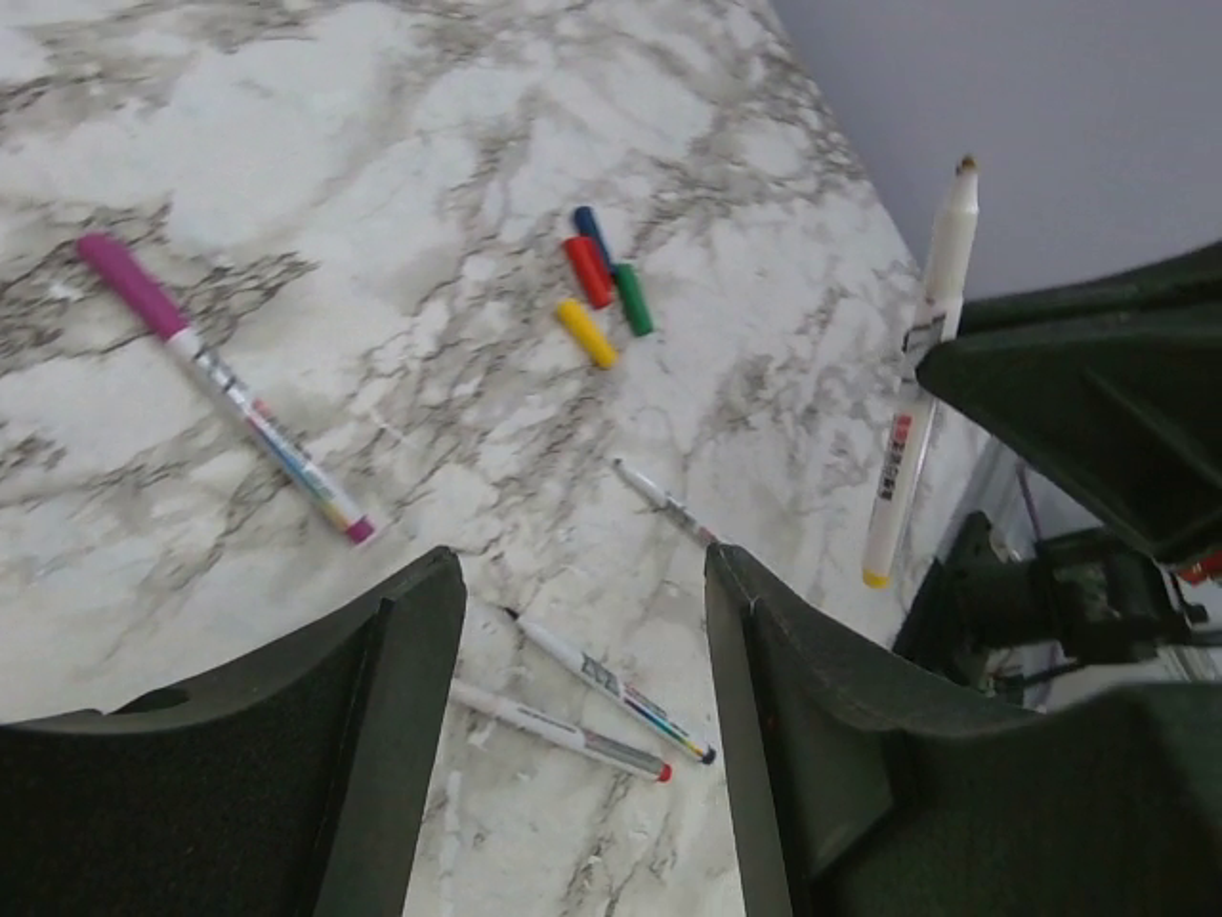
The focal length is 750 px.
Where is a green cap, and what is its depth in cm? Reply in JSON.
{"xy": [625, 277], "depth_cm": 42.6}
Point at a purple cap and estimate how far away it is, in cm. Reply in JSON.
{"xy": [104, 253], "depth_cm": 25.6}
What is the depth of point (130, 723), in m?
0.06
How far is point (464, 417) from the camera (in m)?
0.34
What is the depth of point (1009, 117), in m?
0.64
